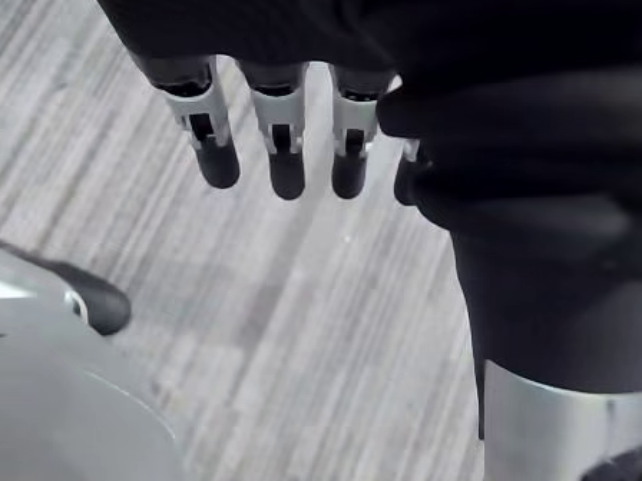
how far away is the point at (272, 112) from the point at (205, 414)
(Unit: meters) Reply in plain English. The direct distance between the point at (205, 414) and the point at (272, 112) works out to 0.549 meters.
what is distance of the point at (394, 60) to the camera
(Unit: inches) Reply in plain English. The point at (394, 60) has a depth from the camera of 2.7 inches.
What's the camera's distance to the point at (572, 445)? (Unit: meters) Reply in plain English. The point at (572, 445) lies at roughly 0.074 meters from the camera.
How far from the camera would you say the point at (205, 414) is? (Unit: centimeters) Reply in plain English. Seen from the camera, the point at (205, 414) lies at a depth of 59.3 centimeters.
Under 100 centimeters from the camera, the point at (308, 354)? Yes.
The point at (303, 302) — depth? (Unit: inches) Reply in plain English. In camera coordinates, the point at (303, 302) has a depth of 25.8 inches.
